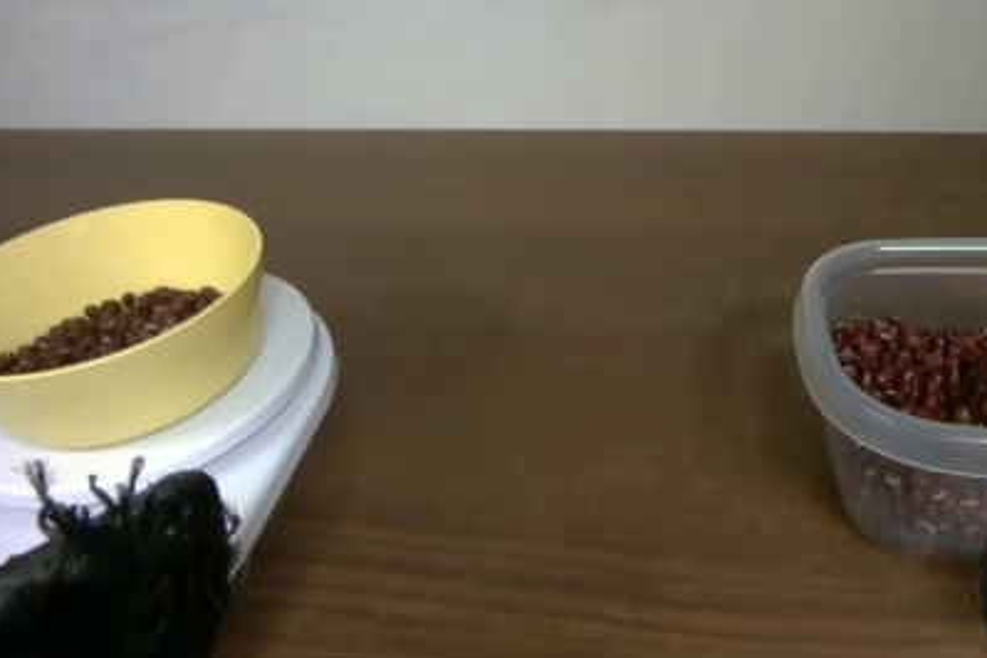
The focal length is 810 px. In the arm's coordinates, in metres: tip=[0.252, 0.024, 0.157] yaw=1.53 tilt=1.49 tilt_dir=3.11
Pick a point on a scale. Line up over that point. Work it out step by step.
Scale: pixel (256, 416)
Spot straight below the gripper: below the image
Gap right in the image ≈ -0.148 m
Gap up in the image ≈ 0.168 m
Image right, in the arm's axes = (cos(yaw), sin(yaw)) = (cos(1.53), sin(1.53)) = (0.041, 0.999)
Image up, in the arm's axes = (-sin(yaw), cos(yaw)) = (-0.999, 0.041)
Move = gap right · image right + gap up · image up = -0.148 · (0.041, 0.999) + 0.168 · (-0.999, 0.041) = (-0.174, -0.141) m
Target = tip + move = (0.252, 0.024) + (-0.174, -0.141) = (0.078, -0.117) m
Length of the move = √((-0.174)² + (-0.141)²) = 0.224 m
Lined up to begin with (within 0.02 m)? 0.224 ≥ 0.02, so no
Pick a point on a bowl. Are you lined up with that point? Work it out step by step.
Bowl: pixel (87, 320)
Spot straight below the gripper: below the image
Gap right in the image ≈ -0.237 m
Gap up in the image ≈ 0.213 m
Image right, in the arm's axes = (cos(yaw), sin(yaw)) = (cos(1.53), sin(1.53)) = (0.041, 0.999)
Image up, in the arm's axes = (-sin(yaw), cos(yaw)) = (-0.999, 0.041)
Move = gap right · image right + gap up · image up = -0.237 · (0.041, 0.999) + 0.213 · (-0.999, 0.041) = (-0.223, -0.228) m
Target = tip + move = (0.252, 0.024) + (-0.223, -0.228) = (0.029, -0.204) m
Length of the move = √((-0.223)² + (-0.228)²) = 0.319 m
Lined up (within 0.02 m)? 0.319 ≥ 0.02, so no
